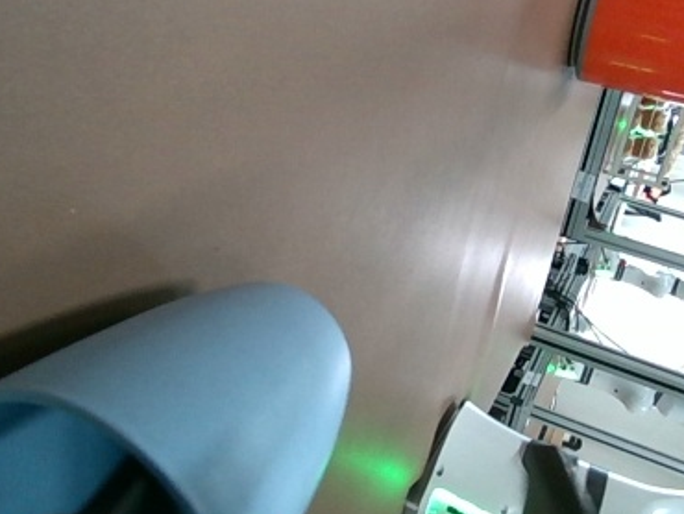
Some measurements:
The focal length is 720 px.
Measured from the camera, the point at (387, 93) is three hundred forty millimetres away.
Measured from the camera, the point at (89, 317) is one hundred ninety-four millimetres away.
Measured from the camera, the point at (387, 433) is five hundred sixty-eight millimetres away.
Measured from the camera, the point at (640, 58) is seven hundred fifty-five millimetres away.
